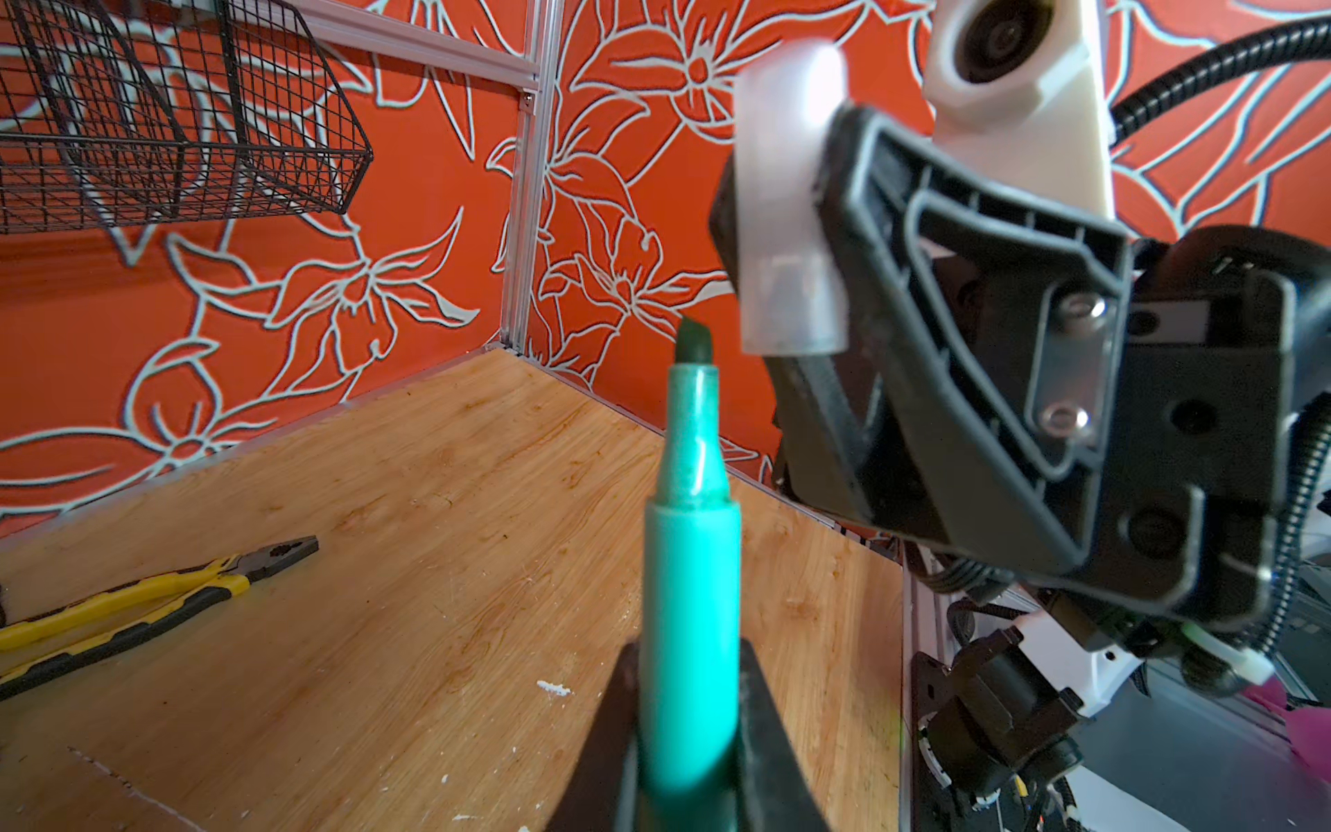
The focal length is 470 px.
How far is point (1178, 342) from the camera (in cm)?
9.6
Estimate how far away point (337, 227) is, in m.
0.53
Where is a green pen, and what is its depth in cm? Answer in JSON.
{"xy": [690, 556], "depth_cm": 6.6}
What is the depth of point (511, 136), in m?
0.70
